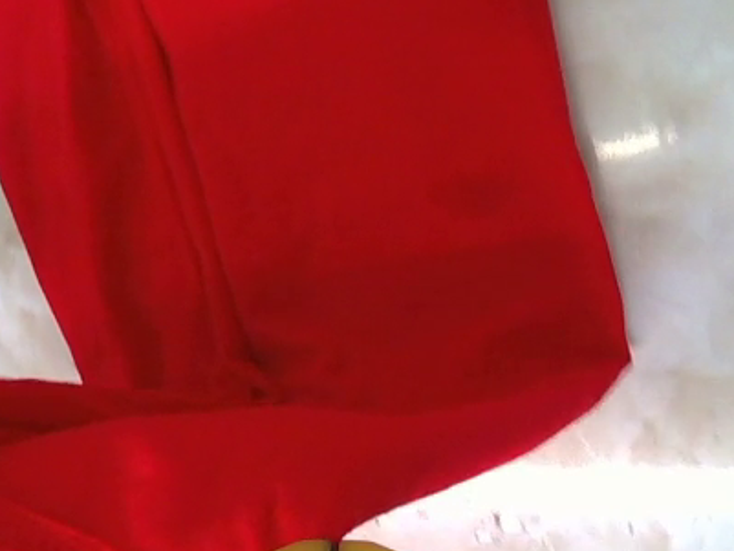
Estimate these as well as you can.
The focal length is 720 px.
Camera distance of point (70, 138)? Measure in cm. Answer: About 26 centimeters.
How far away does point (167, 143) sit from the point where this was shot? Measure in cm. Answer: About 25 centimeters.
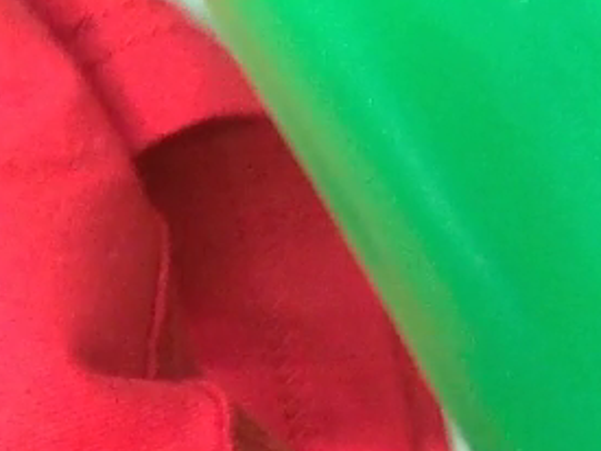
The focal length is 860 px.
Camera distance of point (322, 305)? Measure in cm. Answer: About 13 centimeters.
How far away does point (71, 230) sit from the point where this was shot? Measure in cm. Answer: About 11 centimeters.
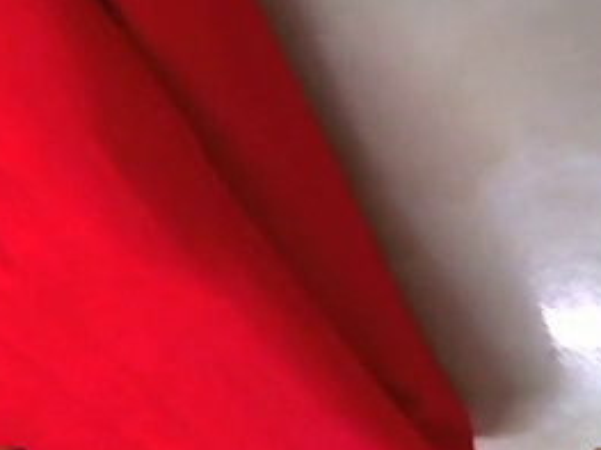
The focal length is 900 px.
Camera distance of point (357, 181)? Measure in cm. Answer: About 11 centimeters.
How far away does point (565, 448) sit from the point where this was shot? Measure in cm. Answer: About 12 centimeters.
